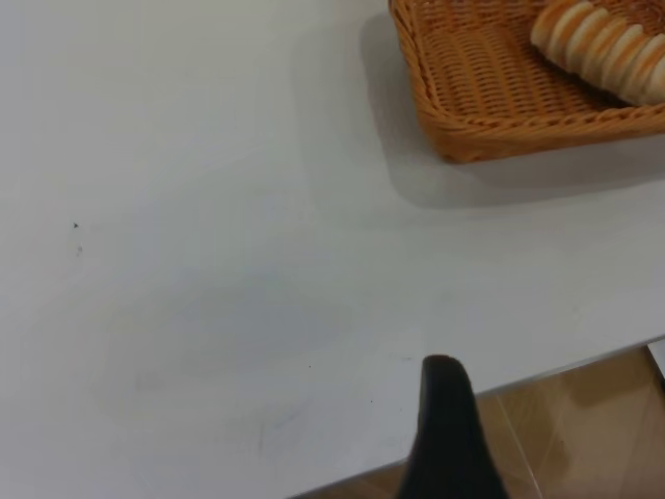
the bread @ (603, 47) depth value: 47.4 centimetres
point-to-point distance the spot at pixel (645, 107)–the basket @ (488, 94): 12.5 centimetres
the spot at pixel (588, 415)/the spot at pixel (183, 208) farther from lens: The spot at pixel (588, 415)
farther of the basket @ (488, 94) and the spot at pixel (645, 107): The basket @ (488, 94)
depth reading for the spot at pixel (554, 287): 45.9 centimetres
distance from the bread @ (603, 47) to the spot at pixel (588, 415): 30.4 centimetres
